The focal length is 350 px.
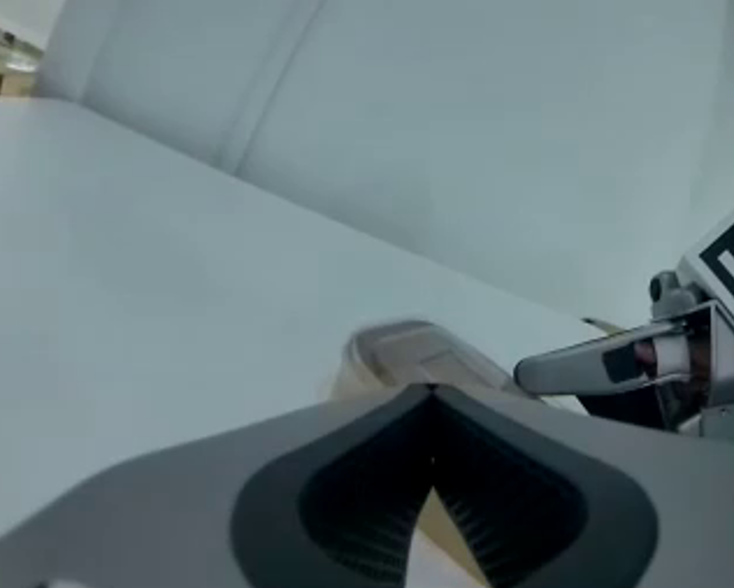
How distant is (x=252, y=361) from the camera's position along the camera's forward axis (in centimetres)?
27.8

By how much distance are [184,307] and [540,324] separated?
61.4 centimetres

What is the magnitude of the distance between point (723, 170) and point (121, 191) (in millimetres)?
1743

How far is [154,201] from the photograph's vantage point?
1.199 feet

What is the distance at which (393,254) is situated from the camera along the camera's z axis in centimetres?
58.6

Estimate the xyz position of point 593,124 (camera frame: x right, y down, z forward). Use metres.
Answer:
(0.532, -0.385, 0.650)

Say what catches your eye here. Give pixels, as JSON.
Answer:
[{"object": "container", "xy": [396, 356]}]

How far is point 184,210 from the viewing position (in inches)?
15.08

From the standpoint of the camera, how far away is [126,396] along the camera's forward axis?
0.20m

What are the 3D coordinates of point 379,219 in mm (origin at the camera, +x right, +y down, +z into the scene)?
(23, -142, 666)

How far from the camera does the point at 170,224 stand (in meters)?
0.35

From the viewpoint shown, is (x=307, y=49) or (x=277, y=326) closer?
(x=277, y=326)

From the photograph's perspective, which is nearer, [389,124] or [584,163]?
[389,124]

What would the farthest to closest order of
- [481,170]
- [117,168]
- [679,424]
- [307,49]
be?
[481,170]
[307,49]
[117,168]
[679,424]

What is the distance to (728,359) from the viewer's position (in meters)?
0.13

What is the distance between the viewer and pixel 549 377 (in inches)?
8.03

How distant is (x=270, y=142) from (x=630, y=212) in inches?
38.35

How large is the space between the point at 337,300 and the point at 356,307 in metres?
0.02
